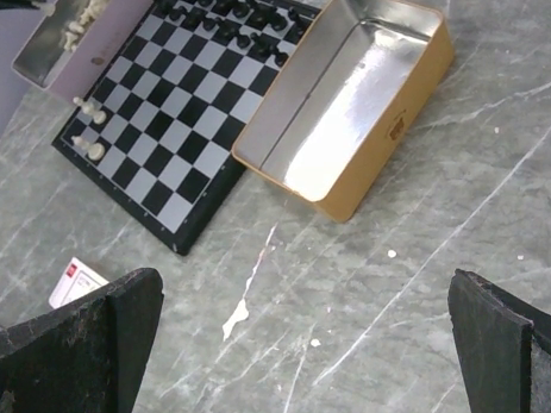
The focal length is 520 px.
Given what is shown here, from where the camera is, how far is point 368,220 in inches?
16.92

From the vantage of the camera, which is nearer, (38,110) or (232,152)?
(232,152)

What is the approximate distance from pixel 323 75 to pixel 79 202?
0.33 meters

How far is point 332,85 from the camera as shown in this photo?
0.49 m

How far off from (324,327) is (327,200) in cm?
10.4

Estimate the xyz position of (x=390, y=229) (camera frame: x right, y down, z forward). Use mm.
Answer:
(95, 19, 417)

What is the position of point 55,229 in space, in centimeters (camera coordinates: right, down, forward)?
(-25.8, 2.7, 63.4)

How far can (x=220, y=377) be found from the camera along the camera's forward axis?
1.465 ft

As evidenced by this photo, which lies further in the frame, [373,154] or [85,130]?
[85,130]

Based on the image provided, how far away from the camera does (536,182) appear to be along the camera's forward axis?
37.1 centimetres

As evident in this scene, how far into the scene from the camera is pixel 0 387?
0.08 metres

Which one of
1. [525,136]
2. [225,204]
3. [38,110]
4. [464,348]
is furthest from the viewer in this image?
[38,110]

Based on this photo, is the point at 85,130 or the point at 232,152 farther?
the point at 85,130

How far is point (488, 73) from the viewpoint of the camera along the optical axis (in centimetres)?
42.4

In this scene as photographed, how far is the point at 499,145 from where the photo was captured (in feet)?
1.30

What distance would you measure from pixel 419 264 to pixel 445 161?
0.294ft

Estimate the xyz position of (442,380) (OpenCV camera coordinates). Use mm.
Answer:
(119, 124, 355)

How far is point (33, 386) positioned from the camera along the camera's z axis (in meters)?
0.09

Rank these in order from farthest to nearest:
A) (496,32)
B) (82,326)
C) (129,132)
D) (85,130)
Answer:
(85,130), (129,132), (496,32), (82,326)

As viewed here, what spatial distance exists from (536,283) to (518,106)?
146mm

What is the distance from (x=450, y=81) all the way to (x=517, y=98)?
60 mm

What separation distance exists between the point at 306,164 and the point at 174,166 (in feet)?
0.49

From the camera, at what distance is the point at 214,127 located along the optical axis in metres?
0.54
